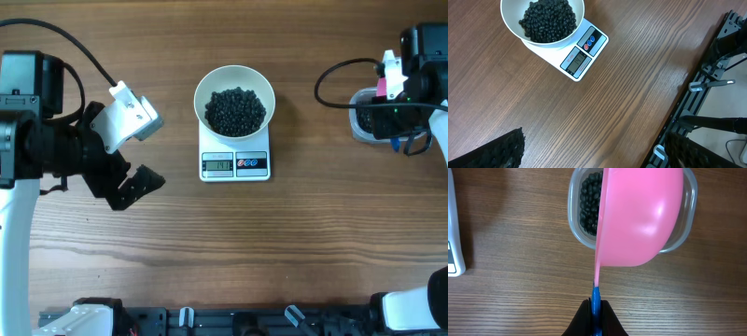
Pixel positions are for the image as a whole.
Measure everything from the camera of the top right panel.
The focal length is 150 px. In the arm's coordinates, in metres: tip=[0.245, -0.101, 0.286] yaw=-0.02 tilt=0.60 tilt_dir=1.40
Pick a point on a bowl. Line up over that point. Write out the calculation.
Bowl: at (509, 18)
Going straight down, the gripper lands at: (584, 113)
Offset right in the picture: about -0.163 m
Offset up in the picture: about 0.197 m
Picture right, in the arm's axes = (cos(yaw), sin(yaw)) = (cos(-0.02), sin(-0.02)) = (1.000, -0.020)
Picture up, in the arm's axes = (-sin(yaw), cos(yaw)) = (0.020, 1.000)
Move = offset right * picture right + offset up * picture up = -0.163 * (1.000, -0.020) + 0.197 * (0.020, 1.000) = (-0.159, 0.200) m
Target = tip + move = (0.245, -0.101) + (-0.159, 0.200) = (0.086, 0.099) m
Distance to move = sqrt((-0.159)^2 + 0.200^2) = 0.256 m
Already lined up (within 0.02 m)? 0.256 >= 0.02, so no
